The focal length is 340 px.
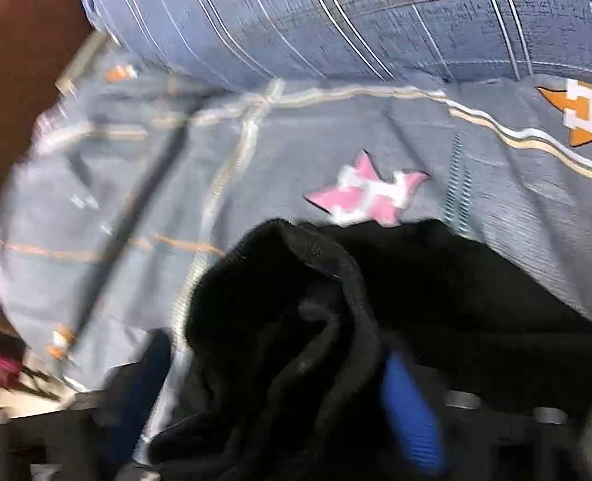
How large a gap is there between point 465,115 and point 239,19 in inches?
10.91

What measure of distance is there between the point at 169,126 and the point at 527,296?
1.546 ft

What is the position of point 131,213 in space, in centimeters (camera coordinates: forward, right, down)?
(41.7, -22.2, -3.7)

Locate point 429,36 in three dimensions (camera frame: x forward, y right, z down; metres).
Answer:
(0.249, 0.126, -0.185)

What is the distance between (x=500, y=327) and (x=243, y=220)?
0.22 m

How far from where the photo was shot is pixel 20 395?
1.11 meters

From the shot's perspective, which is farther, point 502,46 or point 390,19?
point 390,19

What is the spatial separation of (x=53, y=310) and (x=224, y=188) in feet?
1.05

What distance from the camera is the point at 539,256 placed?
0.524 ft

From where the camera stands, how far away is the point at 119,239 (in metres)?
0.41

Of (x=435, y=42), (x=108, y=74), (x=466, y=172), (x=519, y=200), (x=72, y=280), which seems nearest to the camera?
(x=519, y=200)

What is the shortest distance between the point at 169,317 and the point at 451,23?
1.224ft

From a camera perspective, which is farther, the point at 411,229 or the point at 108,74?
the point at 108,74

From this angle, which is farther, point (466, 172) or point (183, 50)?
point (183, 50)

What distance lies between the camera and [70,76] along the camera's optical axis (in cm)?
50.1

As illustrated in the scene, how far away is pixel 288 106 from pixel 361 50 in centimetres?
10.9

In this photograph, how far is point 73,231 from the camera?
1.339 feet

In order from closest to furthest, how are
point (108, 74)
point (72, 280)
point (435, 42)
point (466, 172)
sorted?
point (466, 172) → point (435, 42) → point (72, 280) → point (108, 74)

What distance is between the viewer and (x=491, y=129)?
0.22 meters

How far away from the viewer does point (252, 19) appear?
0.33m

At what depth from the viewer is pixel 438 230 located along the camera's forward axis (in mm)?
192

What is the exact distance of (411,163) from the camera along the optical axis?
0.782ft

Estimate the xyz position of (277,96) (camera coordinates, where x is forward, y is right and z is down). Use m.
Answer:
(0.389, -0.021, -0.178)
